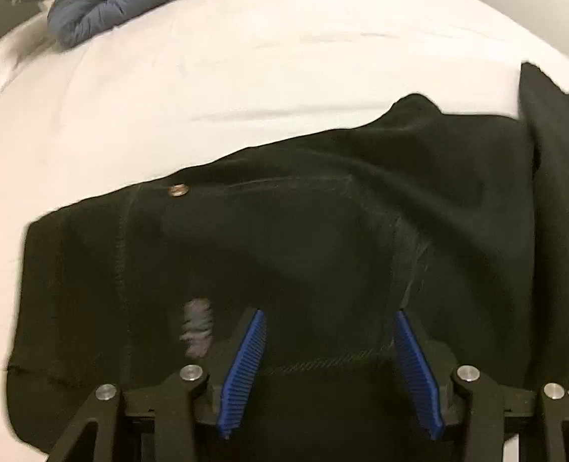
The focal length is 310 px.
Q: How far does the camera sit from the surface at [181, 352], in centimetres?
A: I'd estimate 15.4cm.
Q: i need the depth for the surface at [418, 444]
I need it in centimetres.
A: I'd estimate 11.5cm.
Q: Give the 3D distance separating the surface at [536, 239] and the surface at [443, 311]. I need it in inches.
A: 3.7in or so.
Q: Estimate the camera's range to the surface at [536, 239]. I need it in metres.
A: Depth: 0.162m.
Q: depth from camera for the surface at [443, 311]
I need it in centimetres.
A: That's 15.5cm.
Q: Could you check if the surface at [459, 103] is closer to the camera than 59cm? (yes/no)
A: yes
